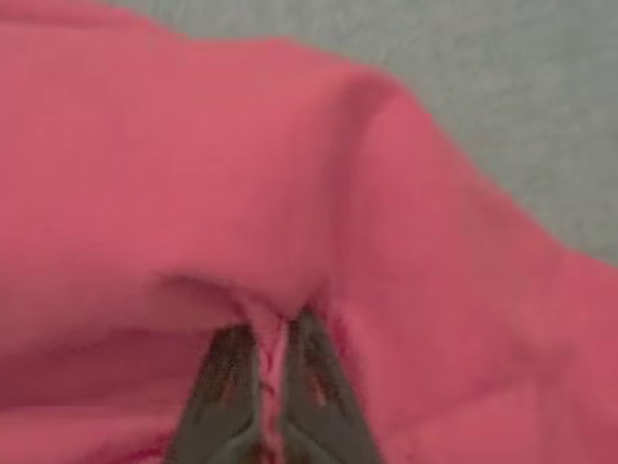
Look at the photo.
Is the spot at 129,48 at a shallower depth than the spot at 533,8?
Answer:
Yes
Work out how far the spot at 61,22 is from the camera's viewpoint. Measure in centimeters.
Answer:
Approximately 13.9 cm.
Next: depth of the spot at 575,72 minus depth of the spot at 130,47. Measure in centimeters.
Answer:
3.2 cm farther.
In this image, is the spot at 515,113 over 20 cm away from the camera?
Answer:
No
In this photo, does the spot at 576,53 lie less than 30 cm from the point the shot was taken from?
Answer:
Yes
